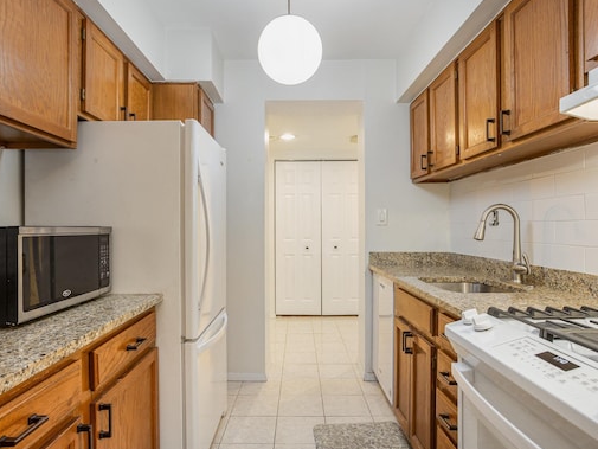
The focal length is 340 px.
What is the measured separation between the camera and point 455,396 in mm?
1255

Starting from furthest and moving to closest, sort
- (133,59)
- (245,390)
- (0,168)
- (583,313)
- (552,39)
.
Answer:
1. (245,390)
2. (133,59)
3. (0,168)
4. (552,39)
5. (583,313)

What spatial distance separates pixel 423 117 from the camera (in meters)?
2.41

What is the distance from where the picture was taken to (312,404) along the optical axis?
225cm

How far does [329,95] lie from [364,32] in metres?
0.50

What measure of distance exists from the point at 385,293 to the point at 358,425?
2.59 feet

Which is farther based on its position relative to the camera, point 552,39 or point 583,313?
point 552,39

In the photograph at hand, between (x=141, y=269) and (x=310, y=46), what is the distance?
1229 millimetres

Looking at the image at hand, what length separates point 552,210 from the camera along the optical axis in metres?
1.60

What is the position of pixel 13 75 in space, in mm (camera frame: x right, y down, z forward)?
(-942, -492, 1124)

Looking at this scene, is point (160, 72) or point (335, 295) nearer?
point (160, 72)

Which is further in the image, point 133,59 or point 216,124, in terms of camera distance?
point 216,124

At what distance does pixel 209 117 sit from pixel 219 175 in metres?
0.79

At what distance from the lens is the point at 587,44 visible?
1061mm

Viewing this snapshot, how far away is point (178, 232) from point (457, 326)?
113cm

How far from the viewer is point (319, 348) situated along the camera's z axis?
333 cm

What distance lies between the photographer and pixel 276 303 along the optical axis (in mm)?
4557

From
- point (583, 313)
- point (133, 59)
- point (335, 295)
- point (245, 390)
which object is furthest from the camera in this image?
point (335, 295)

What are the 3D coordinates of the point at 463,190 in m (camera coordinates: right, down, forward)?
(1.17, -0.24, 2.46)

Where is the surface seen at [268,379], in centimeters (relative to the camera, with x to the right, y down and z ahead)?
(-24, 119, 263)

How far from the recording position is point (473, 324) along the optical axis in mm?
959

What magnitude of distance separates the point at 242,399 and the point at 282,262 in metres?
2.36

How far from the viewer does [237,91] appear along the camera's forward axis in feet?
8.64
